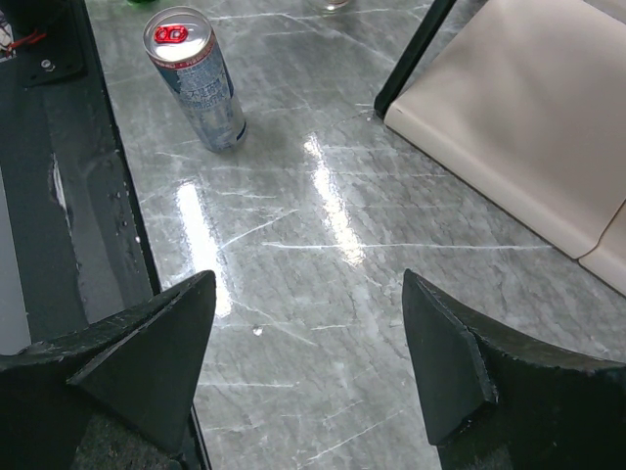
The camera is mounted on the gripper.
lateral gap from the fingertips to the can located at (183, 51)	9.7 cm left
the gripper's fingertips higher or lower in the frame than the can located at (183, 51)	lower
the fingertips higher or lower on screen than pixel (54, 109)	lower
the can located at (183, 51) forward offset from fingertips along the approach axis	20.0 cm
